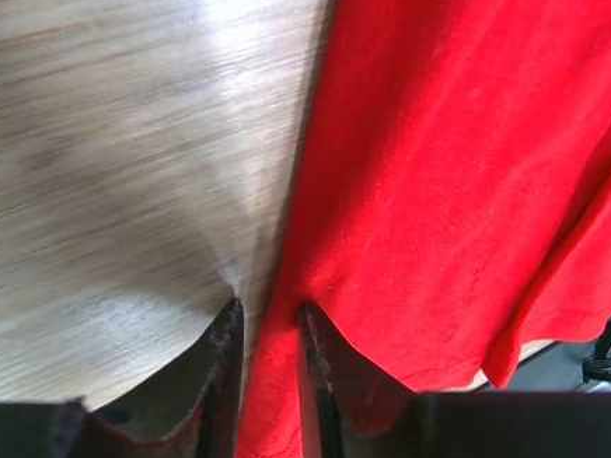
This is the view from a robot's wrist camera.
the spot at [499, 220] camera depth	19.6 cm
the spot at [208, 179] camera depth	11.9 cm
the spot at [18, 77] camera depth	8.6 cm
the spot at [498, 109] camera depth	15.6 cm
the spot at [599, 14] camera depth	15.6 cm
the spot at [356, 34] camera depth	11.3 cm
